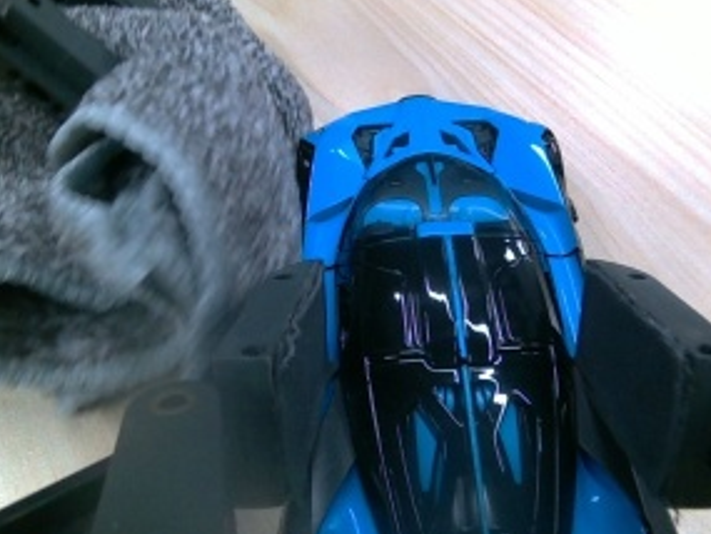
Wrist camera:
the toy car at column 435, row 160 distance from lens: 0.124 m
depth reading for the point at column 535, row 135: 0.128 m
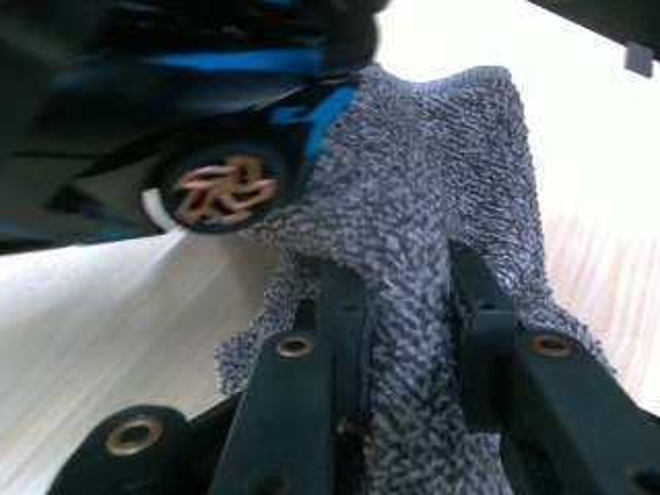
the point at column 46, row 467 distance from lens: 0.123 m
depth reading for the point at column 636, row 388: 0.167 m
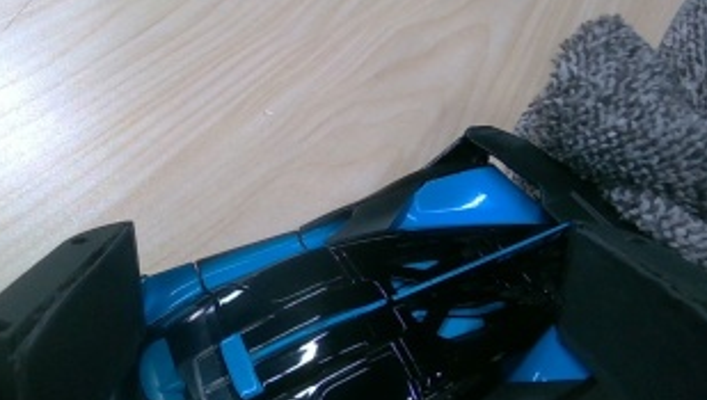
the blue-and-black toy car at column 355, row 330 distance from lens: 0.090 m
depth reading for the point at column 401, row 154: 0.173 m
